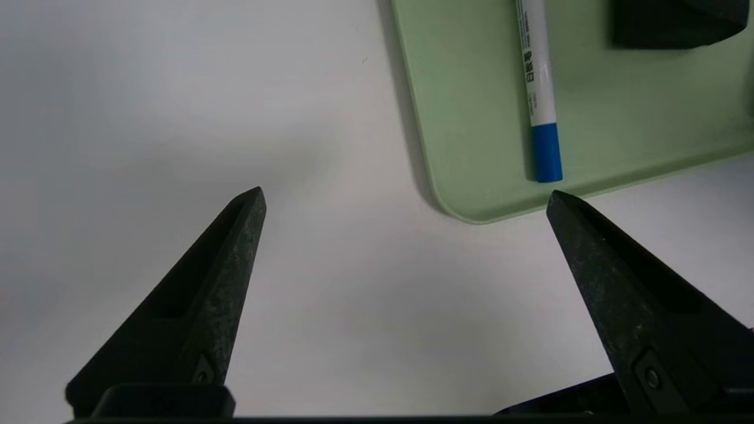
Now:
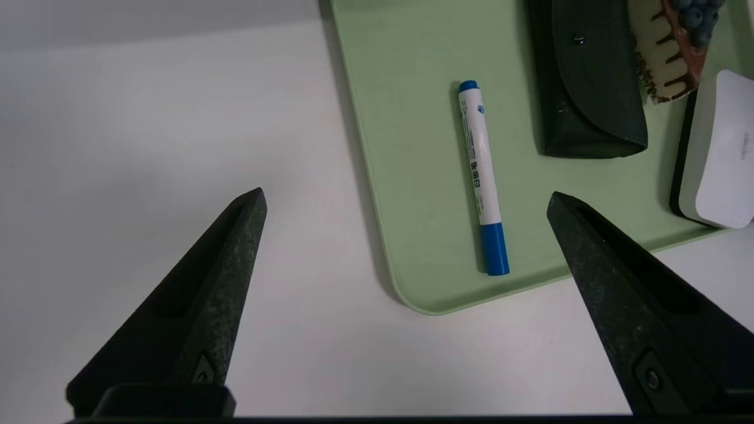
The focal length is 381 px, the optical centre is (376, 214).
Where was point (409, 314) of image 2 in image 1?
[451, 224]
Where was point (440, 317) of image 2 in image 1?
[485, 228]
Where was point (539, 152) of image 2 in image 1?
[606, 43]
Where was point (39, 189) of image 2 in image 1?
[58, 87]
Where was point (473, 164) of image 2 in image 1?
[527, 54]
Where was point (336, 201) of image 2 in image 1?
[372, 99]
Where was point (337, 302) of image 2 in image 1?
[374, 210]
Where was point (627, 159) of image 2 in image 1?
[713, 48]
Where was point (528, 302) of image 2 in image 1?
hidden
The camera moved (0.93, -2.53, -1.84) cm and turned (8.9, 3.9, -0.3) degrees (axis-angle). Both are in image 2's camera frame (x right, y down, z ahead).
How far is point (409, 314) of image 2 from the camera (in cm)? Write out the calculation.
In image 1: (451, 224)
Lens distortion: small
With the camera's turn undone = (451, 224) rotated by (-8.9, -3.9, 0.3) degrees = (425, 284)
Shift in y = 284 - 314 = -30 px
Pixels from centre = 284 - 214 = 70 px
Depth = (focal length * move down - pixels from centre * move ahead) / shift = (381 * (-2.53) - 70 * (-1.84)) / (-30) = (-963.93 - (-128.8)) / (-30) = -835.13 / (-30) = 27.8 cm
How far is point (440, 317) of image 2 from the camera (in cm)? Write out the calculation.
In image 1: (485, 228)
Lens distortion: small
With the camera's turn undone = (485, 228) rotated by (-8.9, -3.9, 0.3) degrees = (459, 288)
Shift in y = 288 - 317 = -29 px
Pixels from centre = 288 - 214 = 74 px
Depth = (focal length * move down - pixels from centre * move ahead) / shift = (381 * (-2.53) - 74 * (-1.84)) / (-29) = (-963.93 - (-136.16)) / (-29) = -827.77 / (-29) = 28.5 cm
